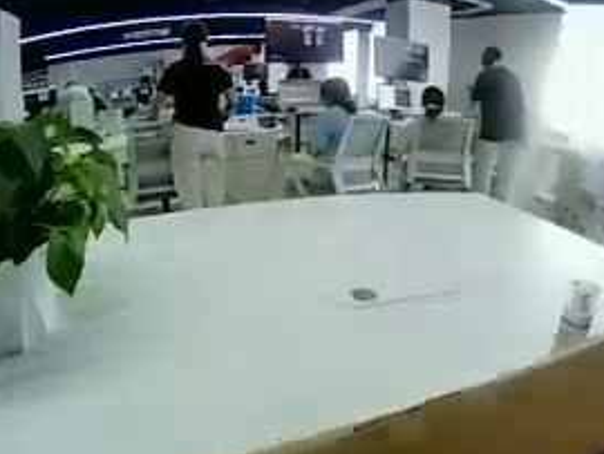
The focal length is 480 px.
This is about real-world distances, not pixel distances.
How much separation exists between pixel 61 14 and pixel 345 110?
478.3 cm

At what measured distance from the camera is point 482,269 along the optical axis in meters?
0.77

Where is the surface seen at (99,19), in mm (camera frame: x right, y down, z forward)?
(-2702, -3036, 5673)

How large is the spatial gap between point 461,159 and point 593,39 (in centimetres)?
286.4

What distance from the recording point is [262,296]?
0.65m

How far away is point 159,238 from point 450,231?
59.8 centimetres

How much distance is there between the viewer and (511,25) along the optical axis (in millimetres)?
5185

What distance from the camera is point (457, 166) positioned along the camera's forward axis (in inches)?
126.14

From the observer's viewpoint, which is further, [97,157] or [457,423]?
[97,157]

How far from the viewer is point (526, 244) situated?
3.000ft

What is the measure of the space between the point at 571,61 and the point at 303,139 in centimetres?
344.6

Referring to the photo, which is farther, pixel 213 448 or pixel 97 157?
pixel 97 157

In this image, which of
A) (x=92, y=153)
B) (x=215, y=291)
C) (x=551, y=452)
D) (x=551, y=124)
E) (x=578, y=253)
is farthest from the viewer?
(x=551, y=124)

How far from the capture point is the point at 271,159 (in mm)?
3139

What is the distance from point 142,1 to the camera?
5584 mm

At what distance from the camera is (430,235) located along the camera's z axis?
0.93m

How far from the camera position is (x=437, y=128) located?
313.2 cm

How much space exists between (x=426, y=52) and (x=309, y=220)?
3229 millimetres

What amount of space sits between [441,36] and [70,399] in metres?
6.24

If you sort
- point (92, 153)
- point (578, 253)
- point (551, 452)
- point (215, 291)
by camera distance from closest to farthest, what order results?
point (551, 452)
point (92, 153)
point (215, 291)
point (578, 253)

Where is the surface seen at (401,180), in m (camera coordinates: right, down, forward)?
(0.716, -0.358, 3.394)

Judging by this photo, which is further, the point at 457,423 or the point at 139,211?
the point at 139,211

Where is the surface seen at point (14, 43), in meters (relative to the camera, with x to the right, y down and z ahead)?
(-3.358, -2.443, 4.642)
